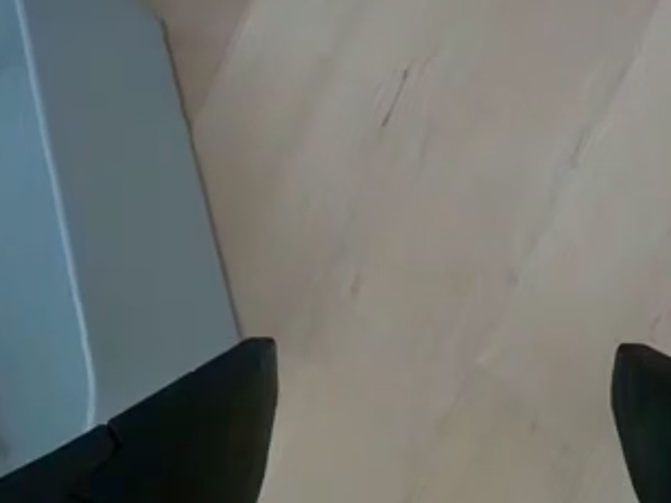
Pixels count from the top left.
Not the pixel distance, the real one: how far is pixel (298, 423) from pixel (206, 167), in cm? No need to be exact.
10 centimeters

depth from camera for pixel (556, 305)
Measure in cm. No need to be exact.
21 centimeters

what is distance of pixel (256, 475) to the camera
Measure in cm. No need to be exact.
10 centimeters

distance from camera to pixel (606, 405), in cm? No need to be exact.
20 centimeters

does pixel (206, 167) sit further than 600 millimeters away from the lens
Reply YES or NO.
NO

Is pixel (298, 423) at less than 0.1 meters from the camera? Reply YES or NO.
NO

